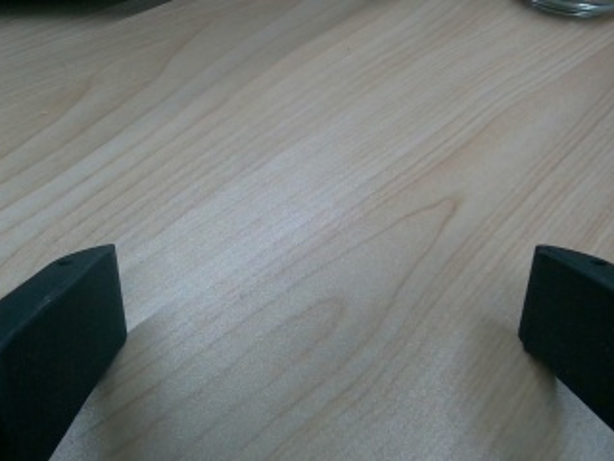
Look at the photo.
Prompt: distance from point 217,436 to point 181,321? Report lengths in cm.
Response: Approximately 2.1 cm.

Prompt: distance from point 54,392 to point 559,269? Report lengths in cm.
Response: Approximately 7.2 cm.

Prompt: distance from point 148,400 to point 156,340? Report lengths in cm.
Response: Approximately 1.0 cm.

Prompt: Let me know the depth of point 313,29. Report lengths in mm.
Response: Approximately 144 mm.

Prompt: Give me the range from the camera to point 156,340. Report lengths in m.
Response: Approximately 0.074 m.

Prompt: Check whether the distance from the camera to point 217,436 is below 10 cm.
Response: Yes.

